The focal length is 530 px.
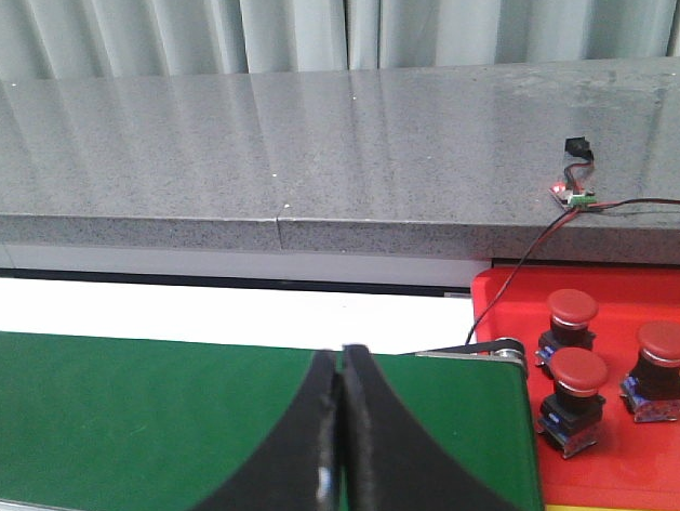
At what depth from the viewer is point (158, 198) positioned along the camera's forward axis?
0.612 m

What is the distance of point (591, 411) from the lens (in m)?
0.380

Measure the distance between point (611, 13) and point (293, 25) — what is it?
0.607m

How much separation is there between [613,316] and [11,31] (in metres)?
1.244

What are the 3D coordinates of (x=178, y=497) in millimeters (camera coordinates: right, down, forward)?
(-95, 143, 321)

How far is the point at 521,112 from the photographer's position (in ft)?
2.519

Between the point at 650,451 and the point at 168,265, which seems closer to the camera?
the point at 650,451

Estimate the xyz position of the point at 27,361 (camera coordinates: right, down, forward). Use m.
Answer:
(-0.253, 0.085, 0.436)

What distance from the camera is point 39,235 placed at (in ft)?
2.041

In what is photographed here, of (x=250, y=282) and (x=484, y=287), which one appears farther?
(x=250, y=282)

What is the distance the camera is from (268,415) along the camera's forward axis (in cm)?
36.7

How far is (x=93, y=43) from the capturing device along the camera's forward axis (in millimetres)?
1163

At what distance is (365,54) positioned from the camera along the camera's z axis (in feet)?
3.415

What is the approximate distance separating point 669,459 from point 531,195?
0.869 feet

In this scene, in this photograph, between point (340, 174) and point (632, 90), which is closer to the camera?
point (340, 174)

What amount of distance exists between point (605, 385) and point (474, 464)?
0.190m

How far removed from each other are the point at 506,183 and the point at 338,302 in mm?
222

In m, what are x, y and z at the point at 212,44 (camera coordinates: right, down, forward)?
(-0.269, -0.443, 1.116)

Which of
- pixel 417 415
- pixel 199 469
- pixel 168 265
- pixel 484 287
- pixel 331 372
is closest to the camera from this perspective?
pixel 331 372

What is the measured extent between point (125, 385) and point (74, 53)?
40.47 inches

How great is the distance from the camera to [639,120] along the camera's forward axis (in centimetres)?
70.4

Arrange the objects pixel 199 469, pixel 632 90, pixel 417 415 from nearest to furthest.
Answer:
pixel 199 469 < pixel 417 415 < pixel 632 90

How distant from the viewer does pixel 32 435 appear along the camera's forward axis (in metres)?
0.369
